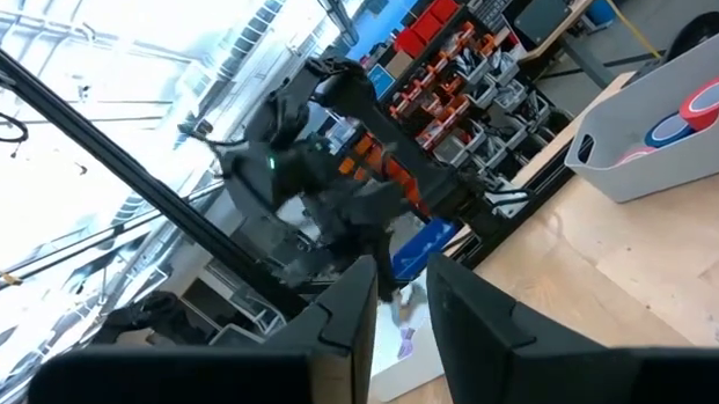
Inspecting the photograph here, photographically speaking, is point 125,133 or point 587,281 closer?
point 587,281

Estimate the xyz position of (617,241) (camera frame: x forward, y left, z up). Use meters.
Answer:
(0.426, -0.298, -0.046)

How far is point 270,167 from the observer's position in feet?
1.193

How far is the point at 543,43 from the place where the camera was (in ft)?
6.373

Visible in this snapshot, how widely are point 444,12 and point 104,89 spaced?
9.011ft

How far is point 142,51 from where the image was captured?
10.330 feet

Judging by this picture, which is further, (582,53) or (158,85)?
(158,85)

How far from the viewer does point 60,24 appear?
247.9 cm

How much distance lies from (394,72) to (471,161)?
70.7cm

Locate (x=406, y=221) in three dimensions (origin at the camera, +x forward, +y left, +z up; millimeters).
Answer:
(3161, -399, -167)

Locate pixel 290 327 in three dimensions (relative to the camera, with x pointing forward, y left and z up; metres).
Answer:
(0.065, 0.012, -0.022)

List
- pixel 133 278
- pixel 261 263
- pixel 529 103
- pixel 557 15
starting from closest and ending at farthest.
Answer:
pixel 261 263 → pixel 557 15 → pixel 529 103 → pixel 133 278

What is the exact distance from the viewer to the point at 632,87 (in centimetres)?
50.3

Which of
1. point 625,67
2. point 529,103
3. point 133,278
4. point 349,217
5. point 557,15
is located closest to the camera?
point 349,217

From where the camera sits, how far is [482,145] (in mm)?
2202

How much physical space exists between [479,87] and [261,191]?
2046mm

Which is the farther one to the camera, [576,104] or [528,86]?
[576,104]

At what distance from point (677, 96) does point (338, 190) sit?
17.95 inches

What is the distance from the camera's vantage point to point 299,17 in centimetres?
437.0

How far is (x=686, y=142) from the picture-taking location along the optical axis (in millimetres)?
375

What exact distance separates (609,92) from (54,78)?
3.346 meters

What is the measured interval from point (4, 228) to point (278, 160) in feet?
12.220

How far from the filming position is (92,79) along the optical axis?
2.918m
